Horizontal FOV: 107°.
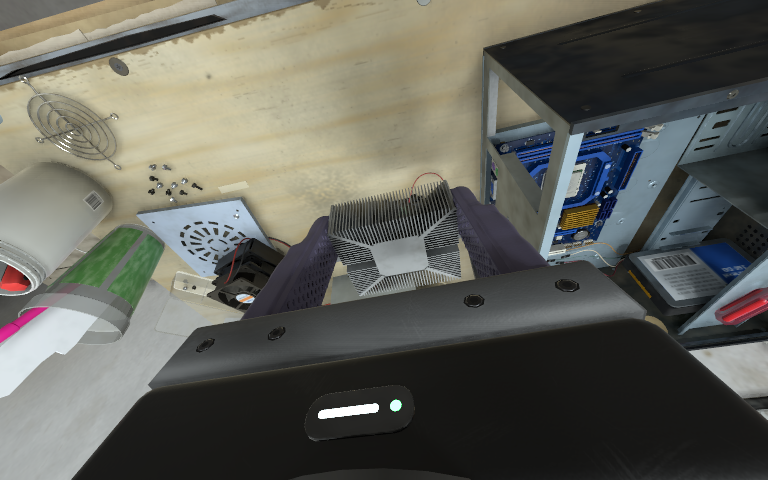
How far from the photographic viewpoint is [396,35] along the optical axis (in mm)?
268

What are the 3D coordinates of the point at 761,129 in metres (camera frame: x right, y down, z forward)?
(0.456, -0.133, 0.344)

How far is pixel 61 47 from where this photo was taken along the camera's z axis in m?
0.286

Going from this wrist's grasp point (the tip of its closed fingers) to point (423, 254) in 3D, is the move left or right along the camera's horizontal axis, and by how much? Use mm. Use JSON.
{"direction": "right", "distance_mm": 20}

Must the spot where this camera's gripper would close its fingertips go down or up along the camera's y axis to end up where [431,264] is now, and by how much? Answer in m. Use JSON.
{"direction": "down", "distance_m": 0.030}

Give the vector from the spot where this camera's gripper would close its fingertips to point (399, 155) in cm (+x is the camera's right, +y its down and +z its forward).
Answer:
(1.4, -9.3, 17.3)

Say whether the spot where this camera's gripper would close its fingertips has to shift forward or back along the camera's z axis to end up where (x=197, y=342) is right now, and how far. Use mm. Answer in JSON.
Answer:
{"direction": "back", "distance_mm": 107}

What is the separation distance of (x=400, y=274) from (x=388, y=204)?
55 millimetres

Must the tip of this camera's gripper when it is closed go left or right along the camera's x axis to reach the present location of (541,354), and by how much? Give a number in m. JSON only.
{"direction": "right", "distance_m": 0.022}

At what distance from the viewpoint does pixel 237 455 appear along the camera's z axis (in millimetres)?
47

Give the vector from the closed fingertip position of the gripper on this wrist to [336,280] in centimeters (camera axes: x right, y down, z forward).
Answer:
(-9.3, 8.8, 33.8)

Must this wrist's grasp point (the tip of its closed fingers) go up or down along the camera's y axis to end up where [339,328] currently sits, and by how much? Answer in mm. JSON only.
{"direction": "down", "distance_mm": 35}

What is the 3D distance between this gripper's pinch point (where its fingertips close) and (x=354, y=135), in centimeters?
19.1

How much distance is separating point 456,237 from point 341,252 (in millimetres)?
72

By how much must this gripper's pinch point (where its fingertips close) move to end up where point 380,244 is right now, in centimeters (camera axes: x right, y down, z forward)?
(-0.8, 1.6, -0.9)

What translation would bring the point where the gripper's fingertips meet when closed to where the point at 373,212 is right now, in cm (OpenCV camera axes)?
(-1.2, -0.3, -1.1)

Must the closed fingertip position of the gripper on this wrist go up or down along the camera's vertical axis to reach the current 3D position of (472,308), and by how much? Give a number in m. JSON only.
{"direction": "down", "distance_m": 0.029}

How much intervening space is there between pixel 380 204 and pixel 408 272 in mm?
52

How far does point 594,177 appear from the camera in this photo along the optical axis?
1.213ft

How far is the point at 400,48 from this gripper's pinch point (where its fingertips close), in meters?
0.195
